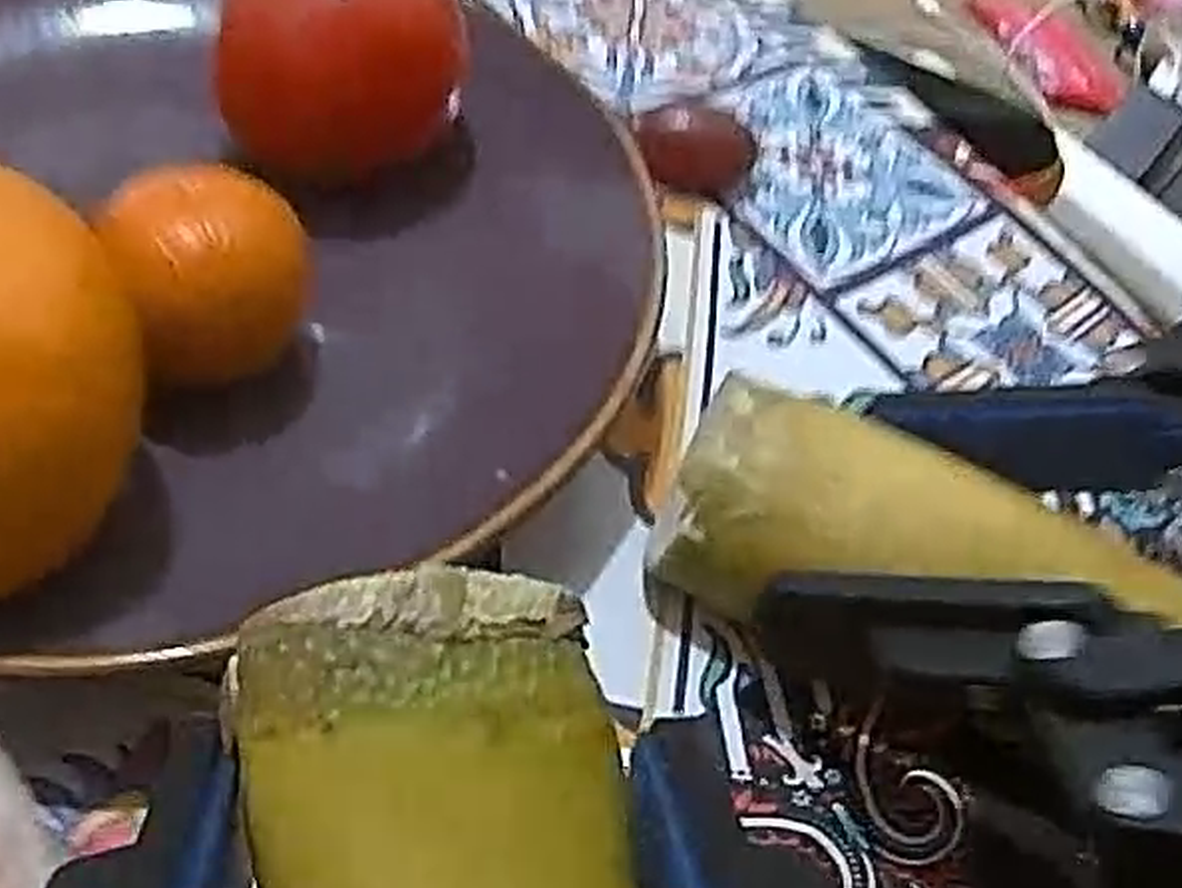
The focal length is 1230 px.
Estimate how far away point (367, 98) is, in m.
0.220
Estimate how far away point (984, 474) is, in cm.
17.7
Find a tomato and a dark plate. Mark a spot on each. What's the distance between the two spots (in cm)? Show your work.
Tomato: pixel (341, 54), depth ≈ 21.6 cm
Dark plate: pixel (484, 297), depth ≈ 22.2 cm
Offset across the image ≈ 5.2 cm
Depth offset = 22.2 - 21.6 = 0.6 cm
Distance = √(offset across the image² + depth offset²) = √(5.2² + 0.6²) = 5.2 cm
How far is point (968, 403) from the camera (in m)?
0.186
